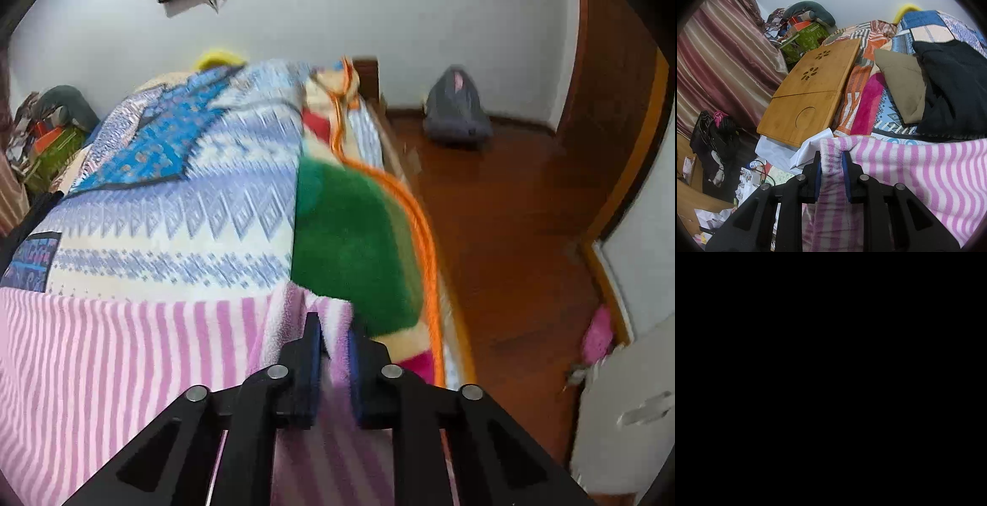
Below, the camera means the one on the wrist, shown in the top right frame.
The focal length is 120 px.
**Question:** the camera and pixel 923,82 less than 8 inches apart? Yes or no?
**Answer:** yes

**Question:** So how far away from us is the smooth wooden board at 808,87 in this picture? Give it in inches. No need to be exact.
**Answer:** Somewhere near 14 inches.

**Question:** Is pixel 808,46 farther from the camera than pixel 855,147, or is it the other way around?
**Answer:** Pixel 808,46, by depth.

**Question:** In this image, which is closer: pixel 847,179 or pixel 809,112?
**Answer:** Pixel 847,179 is nearer.

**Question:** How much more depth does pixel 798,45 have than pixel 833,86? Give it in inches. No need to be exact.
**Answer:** by 28 inches

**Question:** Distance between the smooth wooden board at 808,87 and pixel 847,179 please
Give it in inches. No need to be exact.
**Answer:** roughly 14 inches

